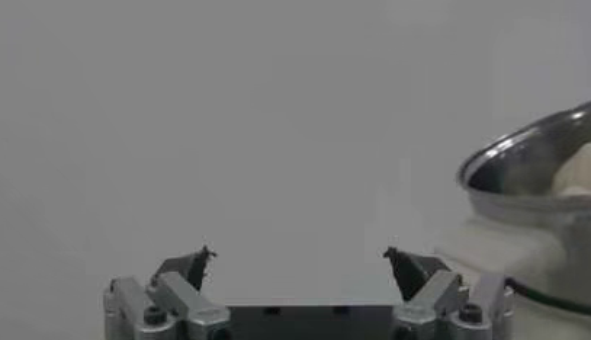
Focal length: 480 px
Operator: How much distance separates the camera from point x=529, y=240?
A. 28.8 cm
B. 43.7 cm
Robot: A
Operator: Quick one: depth of point x=378, y=6?
A. 228.5 cm
B. 112.5 cm
C. 55.4 cm
Robot: C
Operator: Estimate the distance that separates point x=170, y=179 and point x=529, y=240.
A. 291.5 cm
B. 78.9 cm
C. 151.7 cm
D. 41.1 cm
Robot: D
